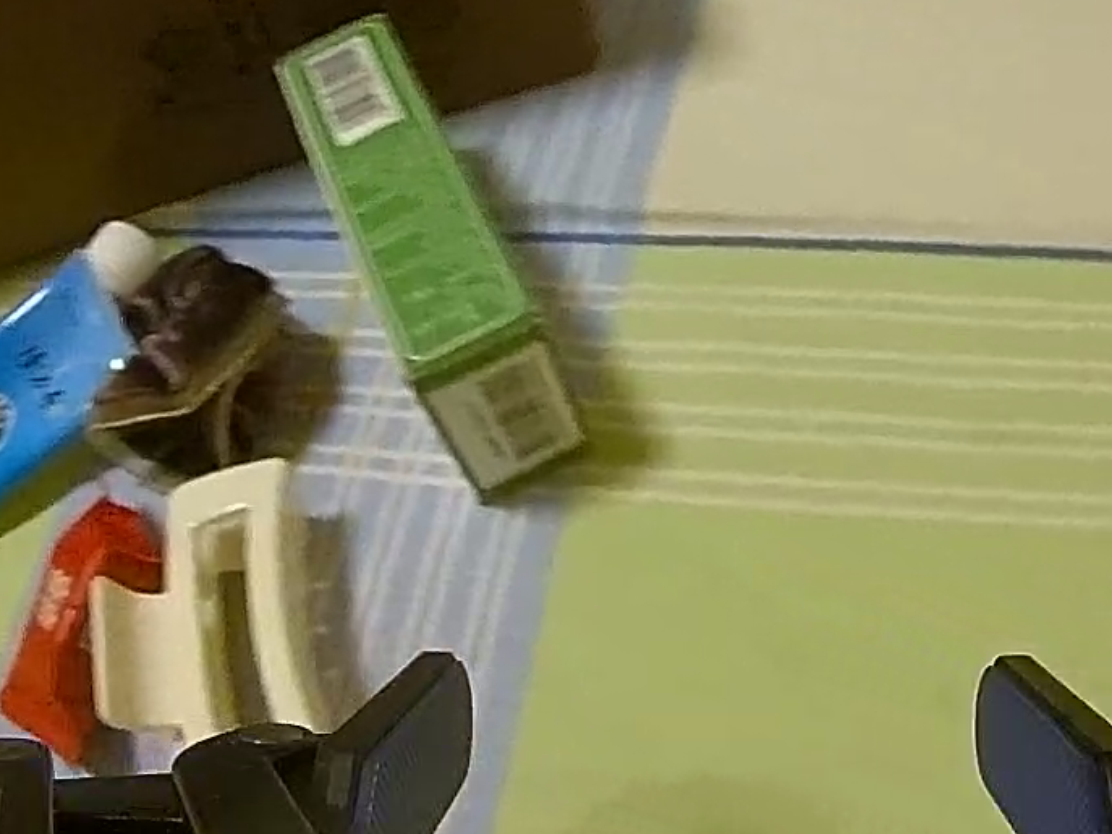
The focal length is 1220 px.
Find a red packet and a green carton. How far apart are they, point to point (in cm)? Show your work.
Red packet: at (47, 689), depth ≈ 23.9 cm
Green carton: at (424, 243), depth ≈ 25.1 cm
Offset across the image ≈ 13.4 cm
Depth offset = 25.1 − 23.9 = 1.2 cm
Total distance = √(offset across the image² + depth offset²) = √(13.4² + 1.2²) = 13.5 cm
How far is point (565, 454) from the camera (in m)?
0.284
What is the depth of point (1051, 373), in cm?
27.7
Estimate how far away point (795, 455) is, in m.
0.275
